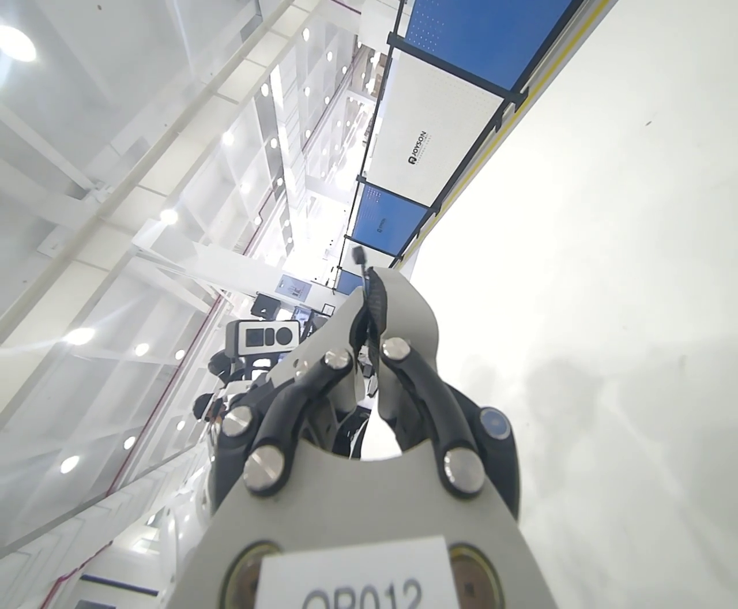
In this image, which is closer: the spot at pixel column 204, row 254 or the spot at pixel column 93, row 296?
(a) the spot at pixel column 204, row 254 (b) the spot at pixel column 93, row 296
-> (b)
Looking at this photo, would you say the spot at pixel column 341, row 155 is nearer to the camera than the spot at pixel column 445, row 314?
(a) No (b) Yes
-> (a)
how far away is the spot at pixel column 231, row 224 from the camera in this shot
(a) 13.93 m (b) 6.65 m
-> (b)
